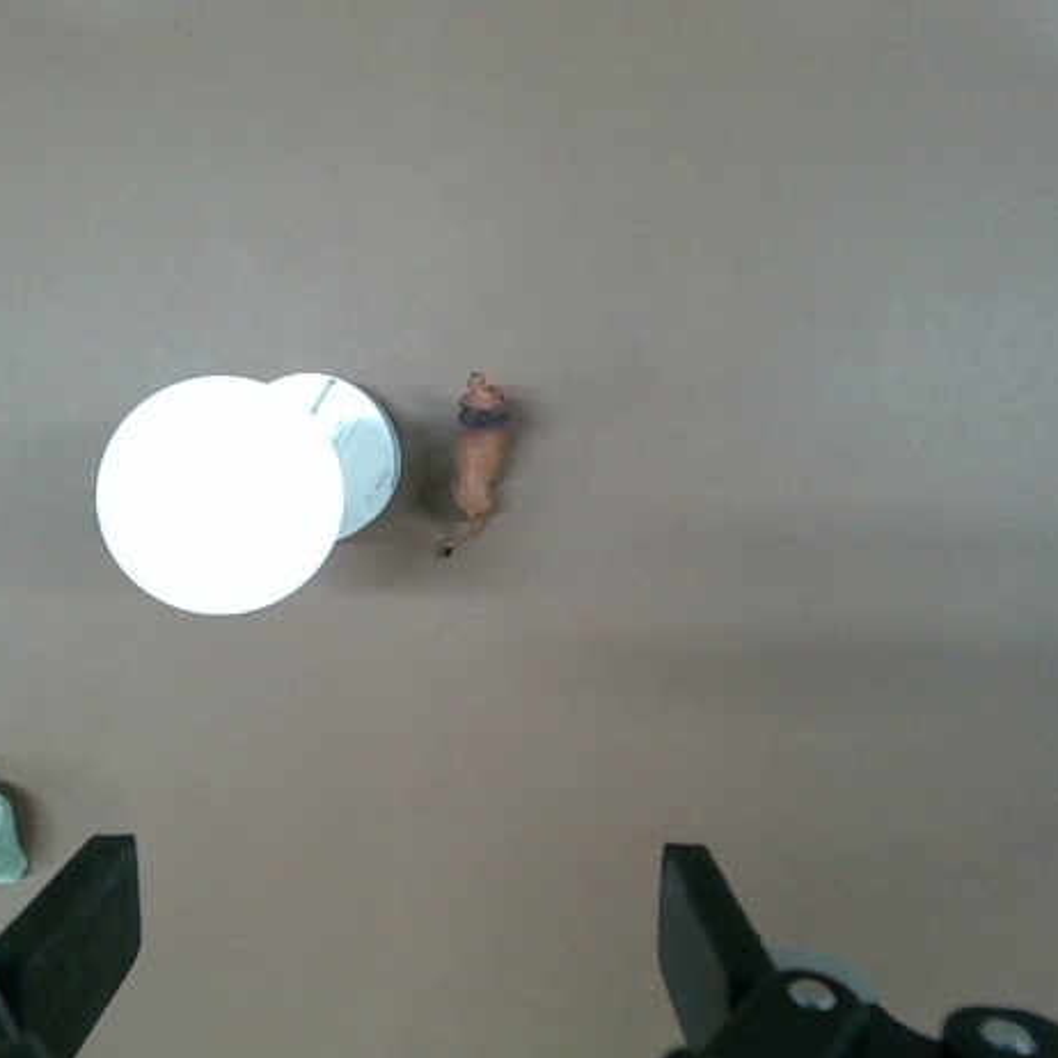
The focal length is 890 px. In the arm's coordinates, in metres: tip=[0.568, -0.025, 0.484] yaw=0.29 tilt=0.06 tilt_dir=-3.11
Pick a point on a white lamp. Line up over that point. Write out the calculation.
White lamp: pixel (232, 479)
Spot straight below the gripper: (482, 595)
Error right in the image ≈ -0.112 m
Error up in the image ≈ 0.084 m
Image right, in the arm's axes = (cos(yaw), sin(yaw)) = (cos(0.29), sin(0.29)) = (0.958, 0.286)
Image up, in the arm's axes = (-sin(yaw), cos(yaw)) = (-0.286, 0.958)
Move = error right × image right + error up × image up = -0.112 × (0.958, 0.286) + 0.084 × (-0.286, 0.958) = (-0.131, 0.048) m
Goal = tip + move = (0.568, -0.025) + (-0.131, 0.048) = (0.437, 0.023) m
Length of the move = √((-0.131)² + 0.048²) = 0.140 m
Lined up before the move (within 0.02 m)? 0.140 ≥ 0.02, so no
